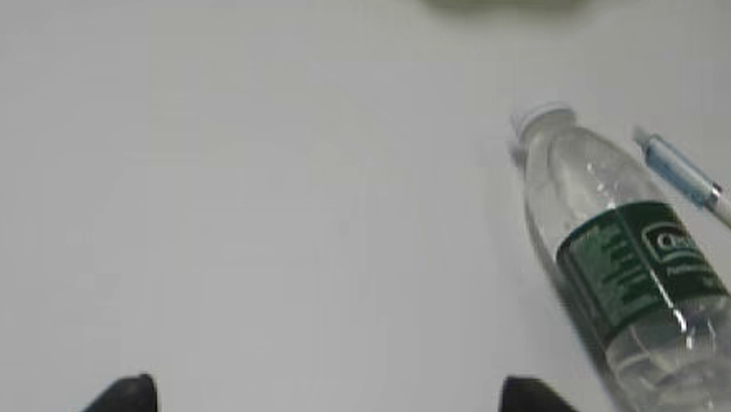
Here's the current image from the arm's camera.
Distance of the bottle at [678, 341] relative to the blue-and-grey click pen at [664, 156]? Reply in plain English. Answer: About 15.0 centimeters, straight-line.
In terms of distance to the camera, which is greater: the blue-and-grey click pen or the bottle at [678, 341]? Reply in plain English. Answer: Farther: the blue-and-grey click pen
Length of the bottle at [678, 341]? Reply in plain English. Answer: I'd say 16.5 centimeters.
